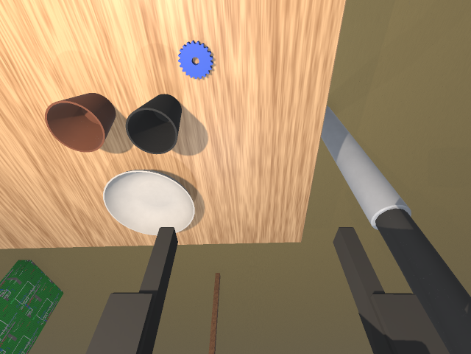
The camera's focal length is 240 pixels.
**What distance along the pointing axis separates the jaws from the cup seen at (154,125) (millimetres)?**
294

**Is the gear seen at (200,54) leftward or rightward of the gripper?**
left

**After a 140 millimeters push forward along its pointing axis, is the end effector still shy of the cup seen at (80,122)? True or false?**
True.

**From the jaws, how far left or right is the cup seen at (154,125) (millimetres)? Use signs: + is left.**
156

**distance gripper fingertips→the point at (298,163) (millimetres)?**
381

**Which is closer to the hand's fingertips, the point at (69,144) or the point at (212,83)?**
point at (212,83)

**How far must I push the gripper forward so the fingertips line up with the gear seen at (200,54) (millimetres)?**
313

